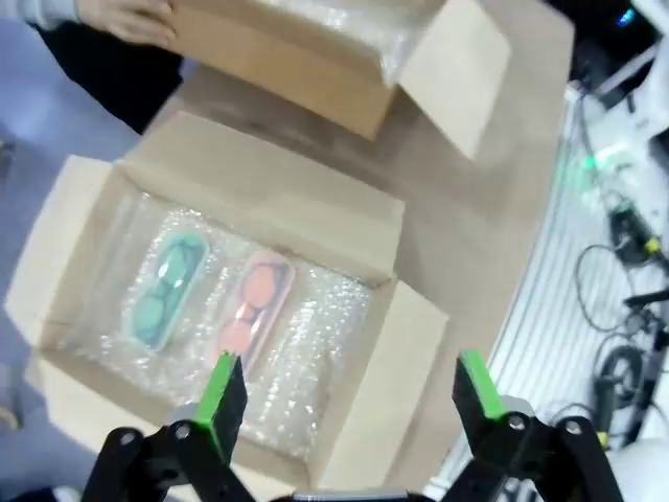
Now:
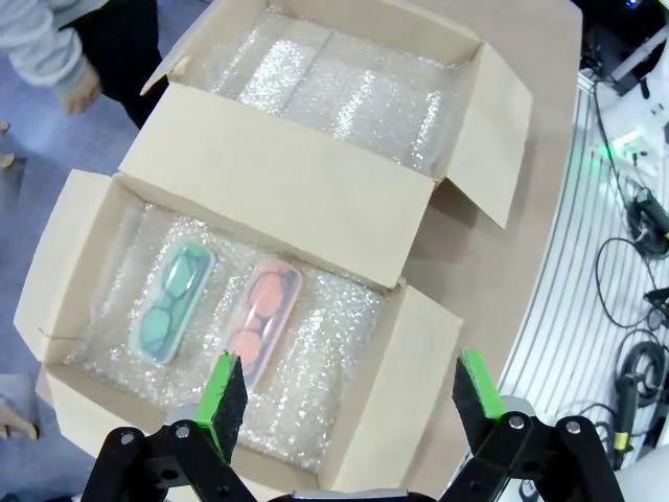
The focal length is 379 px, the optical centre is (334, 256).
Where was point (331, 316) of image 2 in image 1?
[322, 308]
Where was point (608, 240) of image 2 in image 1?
[590, 246]
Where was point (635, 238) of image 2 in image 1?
[615, 246]
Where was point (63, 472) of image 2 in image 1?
[42, 463]
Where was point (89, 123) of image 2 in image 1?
[79, 113]
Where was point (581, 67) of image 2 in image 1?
[570, 79]
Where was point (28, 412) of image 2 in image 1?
[10, 401]
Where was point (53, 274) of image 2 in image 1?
[50, 259]
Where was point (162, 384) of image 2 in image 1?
[154, 371]
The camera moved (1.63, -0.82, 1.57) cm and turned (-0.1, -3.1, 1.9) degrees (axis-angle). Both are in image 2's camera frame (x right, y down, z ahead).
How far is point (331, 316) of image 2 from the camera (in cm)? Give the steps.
Same point in image 1: (322, 308)
Lens distortion: small
Without the rotation = (322, 308) rotated by (0.1, 3.1, -1.9) degrees = (344, 307)
Shift in x = 344 - 331 = 13 px
Pixels from centre = 344 - 334 = 10 px
Depth = (focal length × move right - pixels from centre × move ahead) / shift = (379 × 1.63 - 10 × 1.57) / 13 = (617.77 - 15.7) / 13 = 602.07 / 13 = 46.3 cm
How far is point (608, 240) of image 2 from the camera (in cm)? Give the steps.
Same point in image 1: (590, 246)
Lens distortion: too large to triangulate
Estimated depth ≈ 67.5 cm
